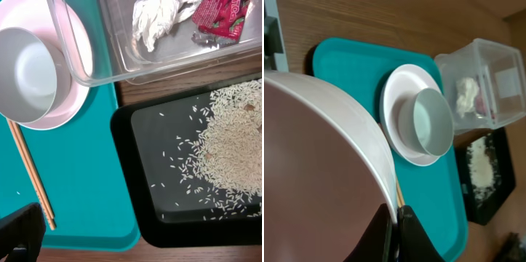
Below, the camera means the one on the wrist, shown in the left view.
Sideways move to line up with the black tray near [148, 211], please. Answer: 0.6cm left
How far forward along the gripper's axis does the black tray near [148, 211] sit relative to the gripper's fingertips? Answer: 18.2cm
